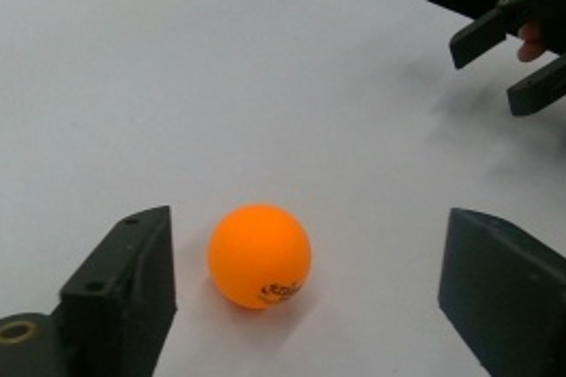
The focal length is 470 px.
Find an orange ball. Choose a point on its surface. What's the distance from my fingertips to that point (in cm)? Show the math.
Where the fingertips would meet: pixel (303, 244), depth ≈ 11.2 cm
Orange ball: pixel (258, 255), depth ≈ 16.6 cm
Forward = object depth − fingertip depth = 16.6 − 11.2 = 5.4 cm
Right of the fingertips ≈ -1.1 cm
Down from the fingertips ≈ 0.5 cm
Straight-line distance = √(forward² + right² + down²) = √(5.4² + (-1.1)² + 0.5²) = 5.5 cm
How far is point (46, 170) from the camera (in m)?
0.22
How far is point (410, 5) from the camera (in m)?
0.48
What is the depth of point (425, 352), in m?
0.19
